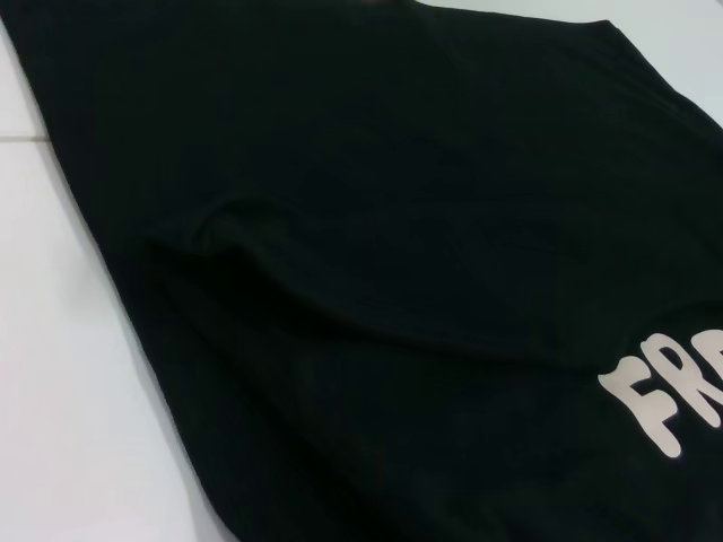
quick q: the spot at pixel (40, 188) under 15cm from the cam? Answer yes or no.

no

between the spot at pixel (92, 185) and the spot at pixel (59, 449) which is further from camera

Farther: the spot at pixel (92, 185)

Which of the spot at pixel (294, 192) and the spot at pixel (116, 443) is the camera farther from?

The spot at pixel (294, 192) is the farther one.

